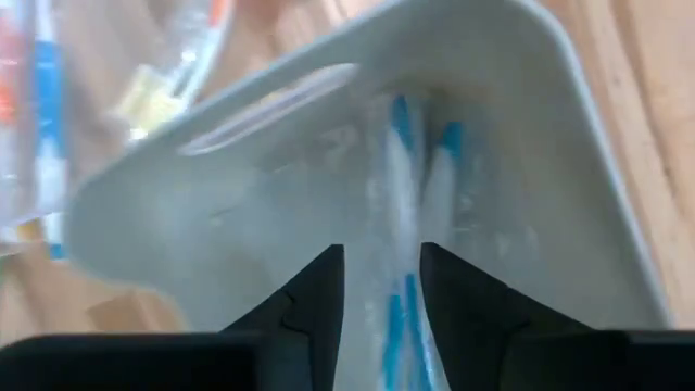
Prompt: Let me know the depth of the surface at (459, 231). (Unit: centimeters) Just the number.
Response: 14.9

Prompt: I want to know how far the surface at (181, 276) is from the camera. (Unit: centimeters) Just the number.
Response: 13.3

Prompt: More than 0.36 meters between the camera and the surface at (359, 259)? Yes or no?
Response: no

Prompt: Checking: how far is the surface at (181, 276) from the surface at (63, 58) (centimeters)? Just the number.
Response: 14.6

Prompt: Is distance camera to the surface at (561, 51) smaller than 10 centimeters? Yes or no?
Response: yes

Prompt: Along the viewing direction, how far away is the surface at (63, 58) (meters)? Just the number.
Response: 0.184

